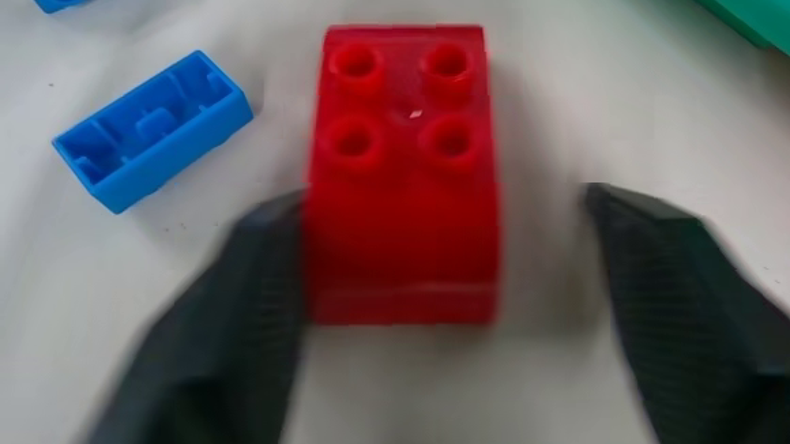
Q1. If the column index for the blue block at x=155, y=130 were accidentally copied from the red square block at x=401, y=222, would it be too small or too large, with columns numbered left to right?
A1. Too large.

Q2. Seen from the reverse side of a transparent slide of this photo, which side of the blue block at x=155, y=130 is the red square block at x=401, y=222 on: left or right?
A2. Left.

